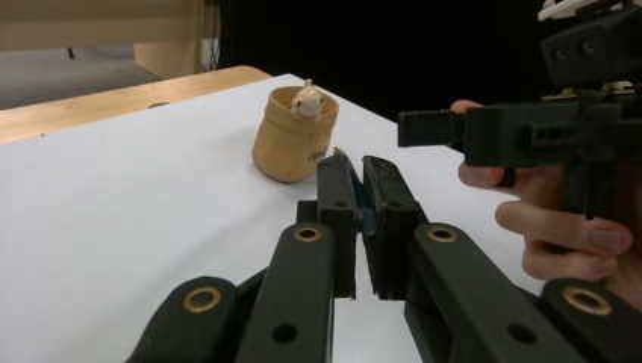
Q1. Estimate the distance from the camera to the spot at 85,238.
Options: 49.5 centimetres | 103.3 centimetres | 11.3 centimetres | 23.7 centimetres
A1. 23.7 centimetres

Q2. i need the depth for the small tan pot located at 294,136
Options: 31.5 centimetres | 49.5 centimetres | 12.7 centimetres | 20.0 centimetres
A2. 31.5 centimetres

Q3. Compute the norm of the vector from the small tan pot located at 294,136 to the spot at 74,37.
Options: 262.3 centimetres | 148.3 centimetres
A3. 148.3 centimetres

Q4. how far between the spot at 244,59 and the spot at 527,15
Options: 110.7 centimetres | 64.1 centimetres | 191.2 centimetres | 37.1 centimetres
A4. 110.7 centimetres

